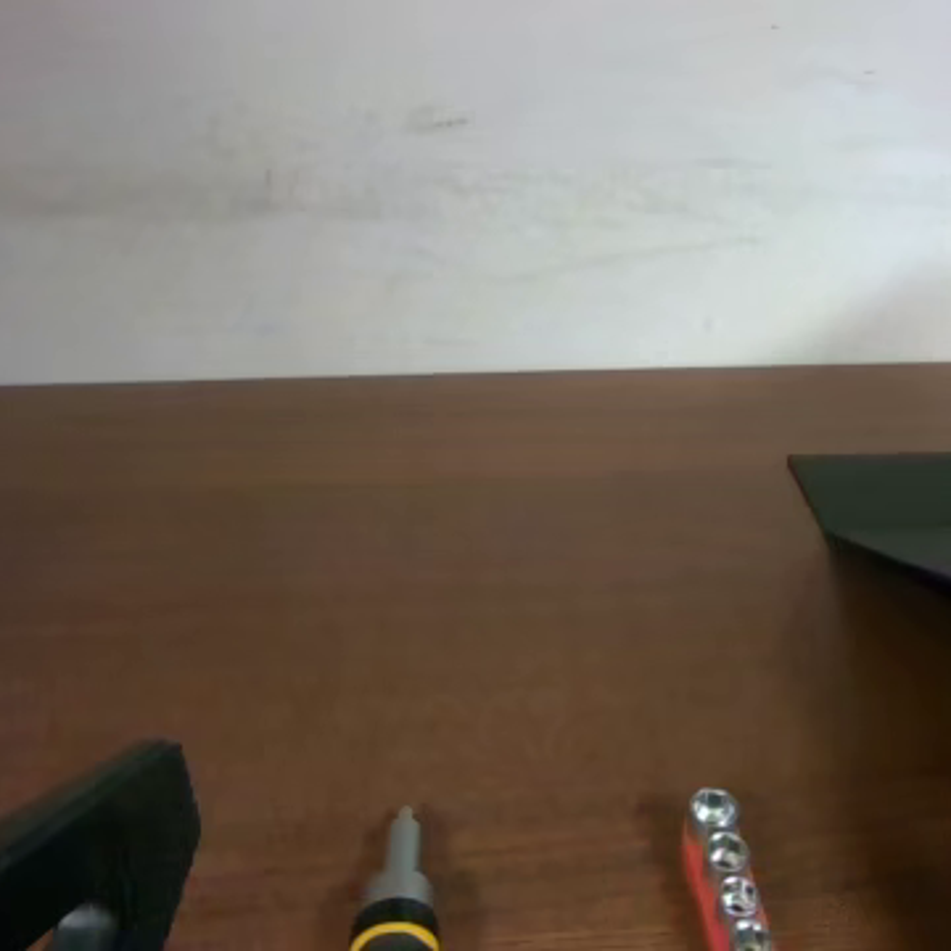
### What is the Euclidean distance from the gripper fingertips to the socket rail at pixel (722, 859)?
About 193 millimeters.

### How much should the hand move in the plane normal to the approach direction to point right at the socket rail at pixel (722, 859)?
Go 37 millimeters to the right and 151 millimeters down.

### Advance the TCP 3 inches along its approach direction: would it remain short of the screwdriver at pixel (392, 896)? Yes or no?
yes

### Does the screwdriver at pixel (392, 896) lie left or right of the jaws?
It's left for the screwdriver at pixel (392, 896).

